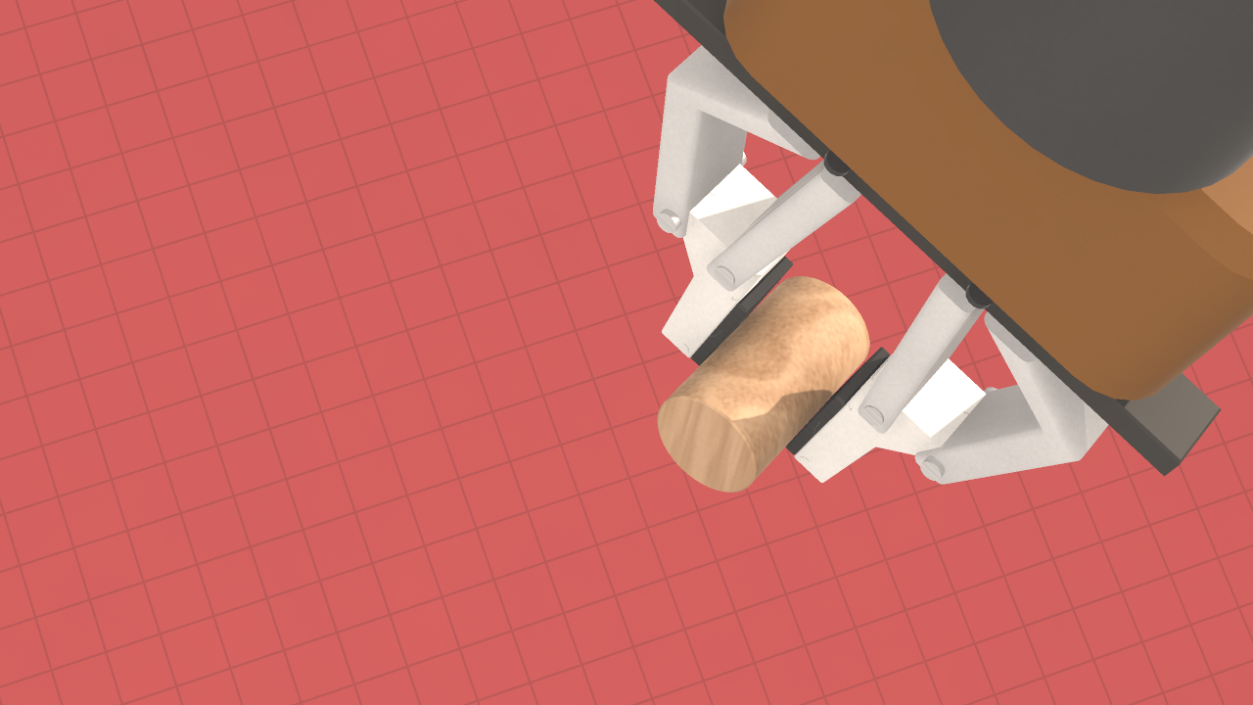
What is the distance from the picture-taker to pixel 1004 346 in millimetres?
453

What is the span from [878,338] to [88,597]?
1.542 ft

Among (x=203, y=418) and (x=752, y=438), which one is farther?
(x=203, y=418)

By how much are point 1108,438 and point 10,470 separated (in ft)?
2.044

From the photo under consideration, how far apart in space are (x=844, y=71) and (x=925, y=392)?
0.267 ft

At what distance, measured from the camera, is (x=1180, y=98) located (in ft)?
1.227

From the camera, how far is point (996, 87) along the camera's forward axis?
38.9cm

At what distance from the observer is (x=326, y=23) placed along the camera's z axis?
1509 millimetres

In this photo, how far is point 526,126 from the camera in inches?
59.12

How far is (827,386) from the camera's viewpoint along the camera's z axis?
51.4 cm

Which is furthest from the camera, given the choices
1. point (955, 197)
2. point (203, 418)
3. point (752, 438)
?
point (203, 418)

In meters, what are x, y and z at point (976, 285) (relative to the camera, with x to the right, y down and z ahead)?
(0.060, -0.012, 0.442)

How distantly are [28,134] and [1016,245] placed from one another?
1126mm

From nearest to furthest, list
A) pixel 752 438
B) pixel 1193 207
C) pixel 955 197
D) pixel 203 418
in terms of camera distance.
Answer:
pixel 1193 207 → pixel 955 197 → pixel 752 438 → pixel 203 418

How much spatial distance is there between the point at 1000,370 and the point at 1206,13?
44.75 inches

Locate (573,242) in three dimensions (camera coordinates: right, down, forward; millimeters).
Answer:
(-31, -64, 1485)

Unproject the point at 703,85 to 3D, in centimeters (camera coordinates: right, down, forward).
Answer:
(1.4, -4.8, 46.3)

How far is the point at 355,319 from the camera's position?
1.461 m

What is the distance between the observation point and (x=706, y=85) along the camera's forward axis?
46.3 centimetres

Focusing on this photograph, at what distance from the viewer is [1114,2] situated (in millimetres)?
365

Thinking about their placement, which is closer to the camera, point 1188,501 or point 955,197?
point 955,197

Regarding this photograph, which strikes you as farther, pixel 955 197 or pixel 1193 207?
pixel 955 197

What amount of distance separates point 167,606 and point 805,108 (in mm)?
1022
